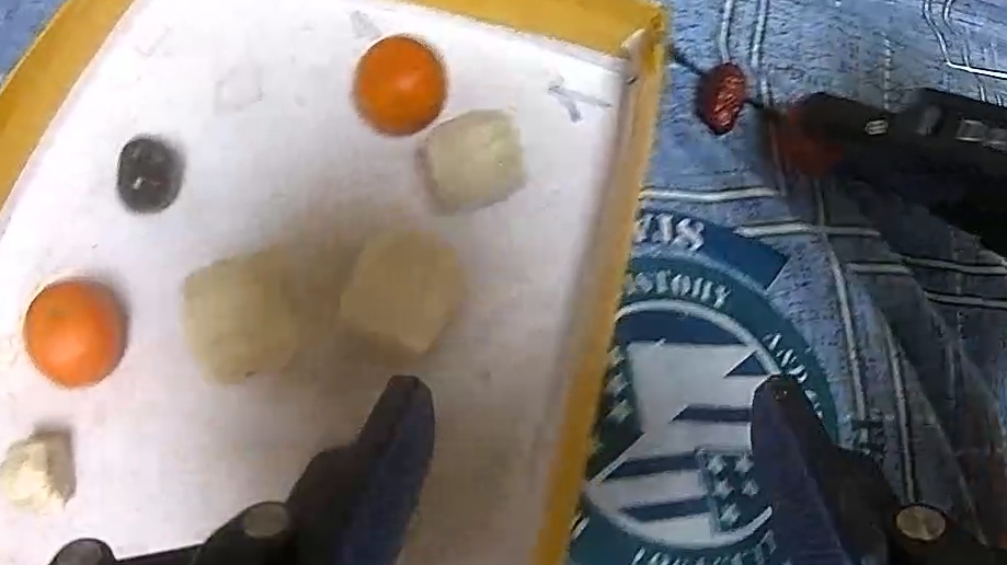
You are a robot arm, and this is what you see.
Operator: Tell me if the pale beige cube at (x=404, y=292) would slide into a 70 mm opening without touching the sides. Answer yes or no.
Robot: yes
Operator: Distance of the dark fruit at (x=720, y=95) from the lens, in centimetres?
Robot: approximately 26.2 cm
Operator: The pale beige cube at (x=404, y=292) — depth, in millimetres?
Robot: approximately 184 mm
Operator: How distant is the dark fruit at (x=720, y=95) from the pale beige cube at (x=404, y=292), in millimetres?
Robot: approximately 147 mm
